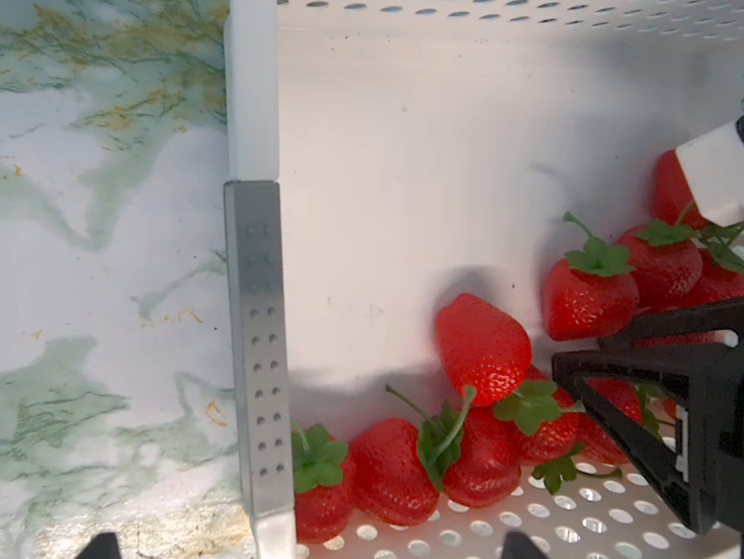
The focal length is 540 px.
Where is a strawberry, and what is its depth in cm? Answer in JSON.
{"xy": [480, 340], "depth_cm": 23.1}
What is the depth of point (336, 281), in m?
0.230
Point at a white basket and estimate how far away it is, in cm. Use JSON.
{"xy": [480, 66], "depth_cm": 24.4}
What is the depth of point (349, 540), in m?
0.216
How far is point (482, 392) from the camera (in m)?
0.228
